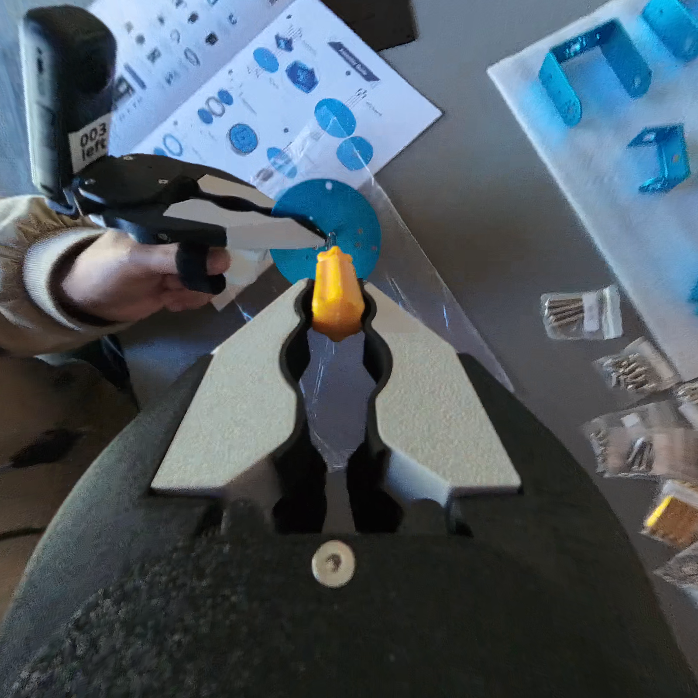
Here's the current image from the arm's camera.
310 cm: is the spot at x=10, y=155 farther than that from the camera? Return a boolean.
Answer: false
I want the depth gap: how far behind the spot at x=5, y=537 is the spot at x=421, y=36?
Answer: 7.3 cm
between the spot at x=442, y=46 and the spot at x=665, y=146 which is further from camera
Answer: the spot at x=442, y=46
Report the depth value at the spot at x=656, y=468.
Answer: 27.2 cm
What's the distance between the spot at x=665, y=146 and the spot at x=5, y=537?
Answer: 57.5 cm
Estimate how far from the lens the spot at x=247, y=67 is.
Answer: 34.8 cm
